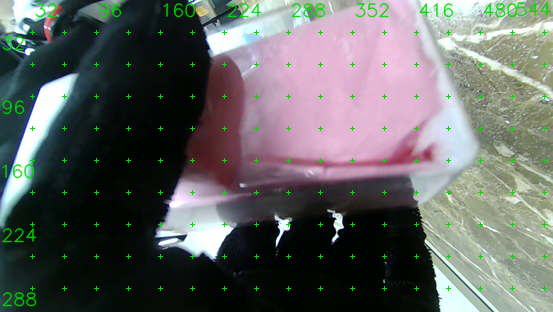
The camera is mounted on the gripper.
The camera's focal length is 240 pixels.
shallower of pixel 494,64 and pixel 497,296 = pixel 494,64
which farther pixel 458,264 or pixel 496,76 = pixel 458,264
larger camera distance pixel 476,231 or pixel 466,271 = pixel 466,271
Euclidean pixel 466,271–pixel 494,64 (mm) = 378
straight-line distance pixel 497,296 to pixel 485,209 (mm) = 195
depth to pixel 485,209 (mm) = 258
